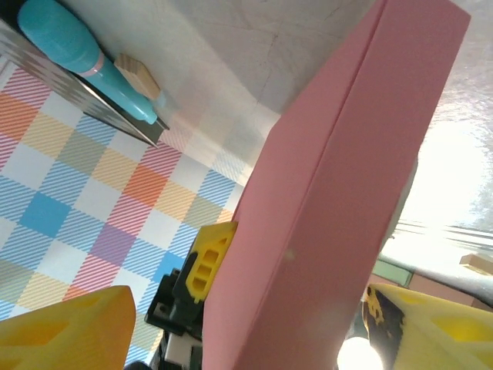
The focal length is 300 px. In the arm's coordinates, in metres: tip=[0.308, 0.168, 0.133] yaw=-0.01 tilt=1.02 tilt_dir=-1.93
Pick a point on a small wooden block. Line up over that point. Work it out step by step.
Small wooden block: at (134, 71)
Spot straight below the gripper: (307, 183)
Offset right in the picture ≈ -0.194 m
Offset up in the picture ≈ -0.185 m, after correcting for the viewing angle (in raw pixels, the point is above the landing spot)
Picture right, in the arm's axes = (cos(yaw), sin(yaw)) = (cos(-0.01), sin(-0.01)) = (1.000, -0.010)
Picture up, in the arm's axes = (-sin(yaw), cos(yaw)) = (0.010, 1.000)
Move = offset right * picture right + offset up * picture up = -0.194 * (1.000, -0.010) + (-0.185) * (0.010, 1.000) = (-0.196, -0.183) m
Target = tip + move = (0.308, 0.168) + (-0.196, -0.183) = (0.112, -0.015) m
Distance to move = sqrt((-0.196)^2 + (-0.183)^2) = 0.268 m
Already lined up (within 0.02 m)? 0.268 >= 0.02, so no
